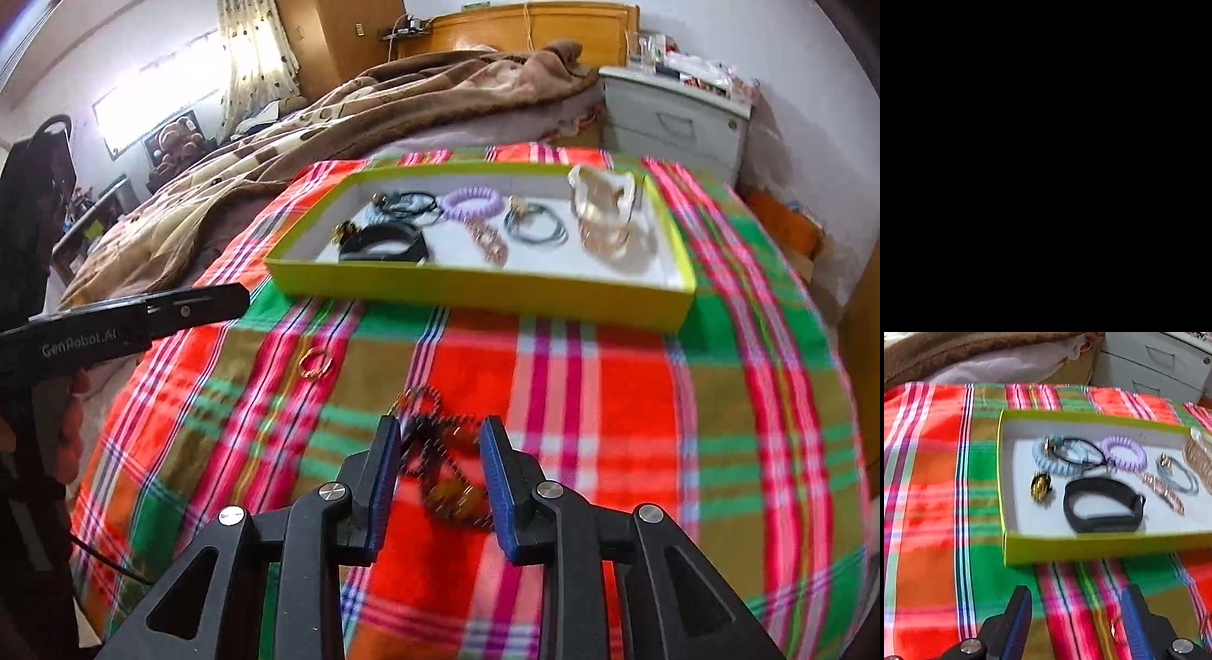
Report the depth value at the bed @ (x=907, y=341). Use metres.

Approx. 0.404 m.

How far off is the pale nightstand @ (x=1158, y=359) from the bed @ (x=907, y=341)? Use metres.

Approx. 0.749 m.

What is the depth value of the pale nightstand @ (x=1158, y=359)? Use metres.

Approx. 0.794 m.

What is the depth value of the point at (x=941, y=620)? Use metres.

Approx. 0.145 m.

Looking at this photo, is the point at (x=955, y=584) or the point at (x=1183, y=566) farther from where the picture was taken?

The point at (x=1183, y=566).

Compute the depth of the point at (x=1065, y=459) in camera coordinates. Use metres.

Approx. 0.244 m.

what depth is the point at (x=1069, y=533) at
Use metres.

Approx. 0.204 m.

